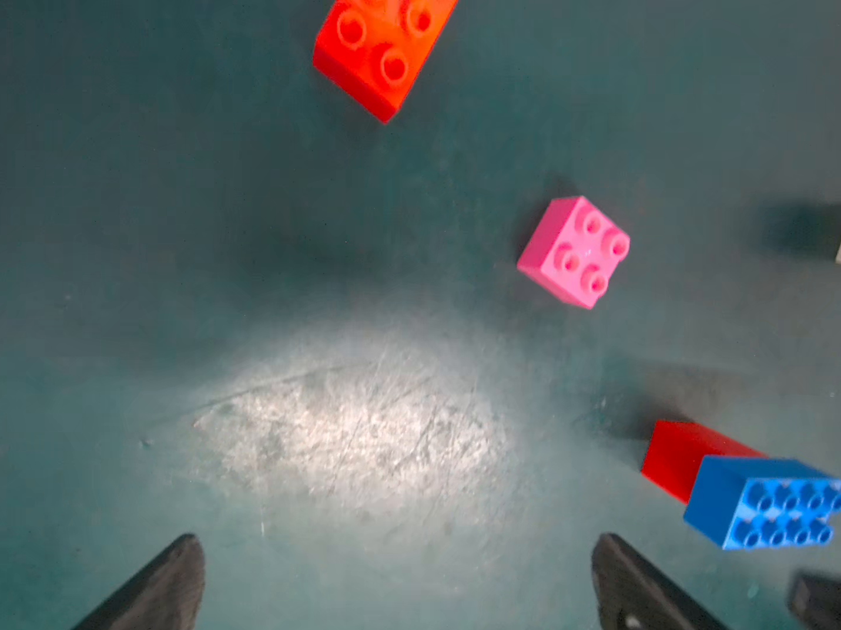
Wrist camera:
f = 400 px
[request] From the camera's view, is it untrue that the pink square brick located at (x=572, y=255) is not to the right of the blue brick located at (x=764, y=502)? Format: JSON
[reply] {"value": "no"}
[request] After turning the printed photo 360 degrees, which side of the pink square brick located at (x=572, y=255) is the blue brick located at (x=764, y=502) on, left or right? Format: JSON
[reply] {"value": "right"}
[request] Using screen coordinates where y increases downward, is the dy needed to move a cursor from the blue brick located at (x=764, y=502) to the pink square brick located at (x=572, y=255) negative or positive? Format: JSON
[reply] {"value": "negative"}
